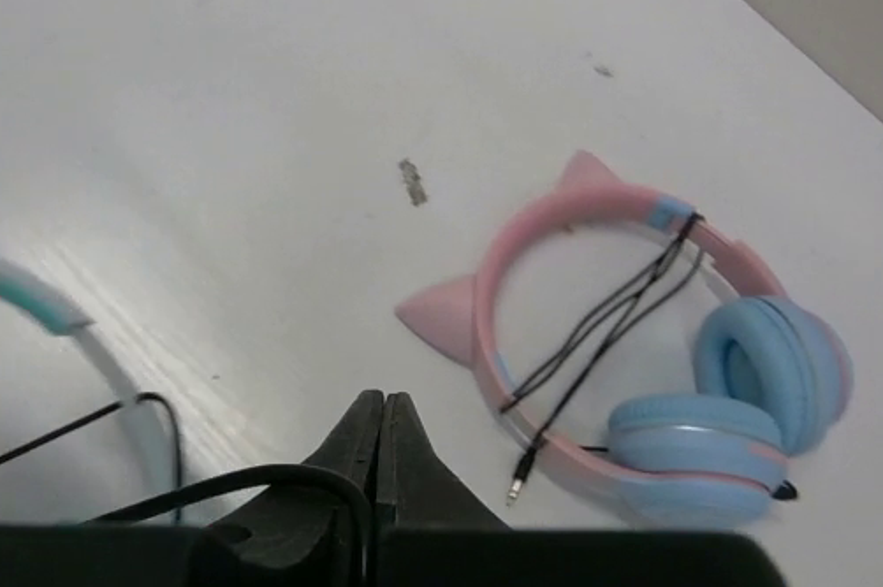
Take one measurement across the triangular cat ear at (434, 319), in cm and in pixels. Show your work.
True size ≈ 4.0 cm
Endpoints: (401, 319), (471, 321)
Size in pixels = √((471 - 401)² + (321 - 319)²) = 70 px
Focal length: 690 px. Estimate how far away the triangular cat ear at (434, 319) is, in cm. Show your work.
Distance = focal length · true size / size in pixels = 690 · 4.0 / 70 = 39.4 cm
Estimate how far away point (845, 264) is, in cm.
46.4
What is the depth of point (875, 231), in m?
0.48
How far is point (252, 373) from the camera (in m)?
0.36
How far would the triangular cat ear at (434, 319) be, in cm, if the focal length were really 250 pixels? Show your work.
Distance = focal length · true size / size in pixels = 250 · 4.0 / 70 = 14.3 cm
